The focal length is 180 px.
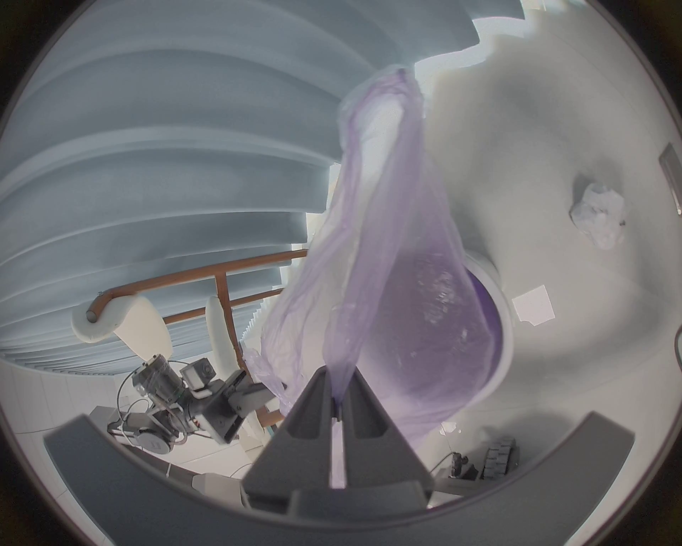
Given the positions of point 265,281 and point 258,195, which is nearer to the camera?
point 258,195

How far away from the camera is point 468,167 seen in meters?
0.294

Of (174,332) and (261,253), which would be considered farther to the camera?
(174,332)

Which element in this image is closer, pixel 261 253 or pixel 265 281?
pixel 261 253

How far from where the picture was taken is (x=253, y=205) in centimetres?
42.5

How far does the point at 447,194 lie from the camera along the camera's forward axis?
34.2cm

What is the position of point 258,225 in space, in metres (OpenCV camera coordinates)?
(-0.266, -0.157, 0.561)

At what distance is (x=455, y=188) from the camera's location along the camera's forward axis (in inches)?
12.84

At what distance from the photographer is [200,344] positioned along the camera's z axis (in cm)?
181.7

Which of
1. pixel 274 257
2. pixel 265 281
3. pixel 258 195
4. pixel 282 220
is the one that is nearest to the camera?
pixel 258 195

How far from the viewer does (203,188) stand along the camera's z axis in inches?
13.09

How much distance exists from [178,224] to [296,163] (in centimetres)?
36.8

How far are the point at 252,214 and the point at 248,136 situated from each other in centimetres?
30.9

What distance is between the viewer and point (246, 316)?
1.648m

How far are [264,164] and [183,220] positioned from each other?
0.897 ft

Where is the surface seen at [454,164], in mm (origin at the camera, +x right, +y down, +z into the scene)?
(239, -228, 313)

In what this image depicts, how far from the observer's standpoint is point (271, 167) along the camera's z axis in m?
0.414

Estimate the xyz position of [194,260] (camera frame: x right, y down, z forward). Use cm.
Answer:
(-49.8, -4.5, 52.6)

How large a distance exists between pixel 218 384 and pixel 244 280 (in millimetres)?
716

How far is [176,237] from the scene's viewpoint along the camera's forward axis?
402 mm

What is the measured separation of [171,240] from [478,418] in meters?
0.931

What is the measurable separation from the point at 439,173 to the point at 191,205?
552mm

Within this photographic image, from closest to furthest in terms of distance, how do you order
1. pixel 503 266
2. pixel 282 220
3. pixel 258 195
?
pixel 503 266 → pixel 258 195 → pixel 282 220
